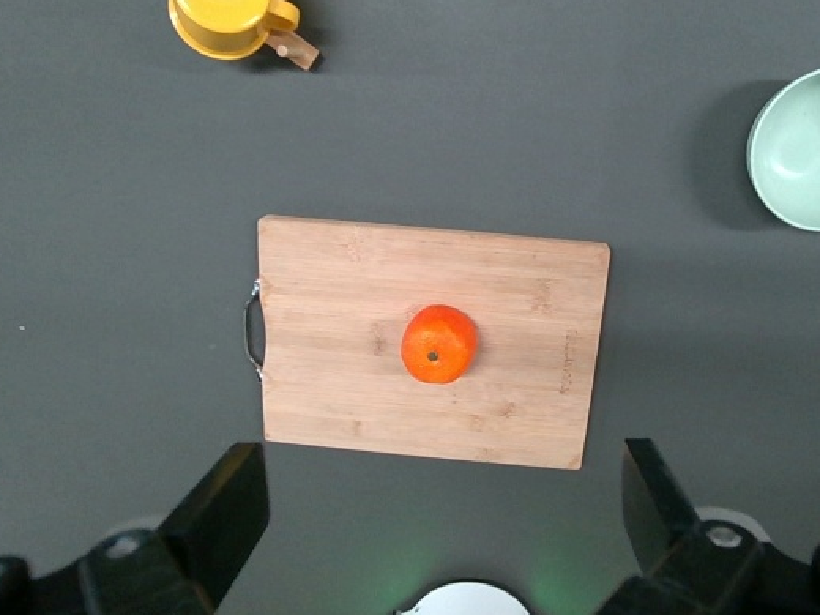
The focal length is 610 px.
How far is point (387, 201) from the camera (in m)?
0.575
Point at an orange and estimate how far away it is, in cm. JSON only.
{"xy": [439, 344], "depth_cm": 53.4}
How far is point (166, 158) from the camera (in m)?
0.573
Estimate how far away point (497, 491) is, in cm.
64.8
